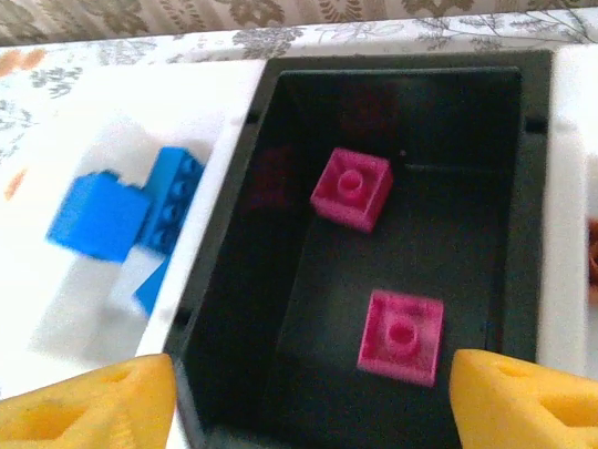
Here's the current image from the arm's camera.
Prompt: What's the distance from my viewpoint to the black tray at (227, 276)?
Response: 174 mm

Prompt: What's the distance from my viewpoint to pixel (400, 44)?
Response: 281 mm

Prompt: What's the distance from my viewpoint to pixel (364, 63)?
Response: 181 mm

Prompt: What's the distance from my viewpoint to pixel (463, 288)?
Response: 204 mm

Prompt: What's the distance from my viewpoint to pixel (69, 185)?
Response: 241 mm

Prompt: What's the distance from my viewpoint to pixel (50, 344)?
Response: 241 mm

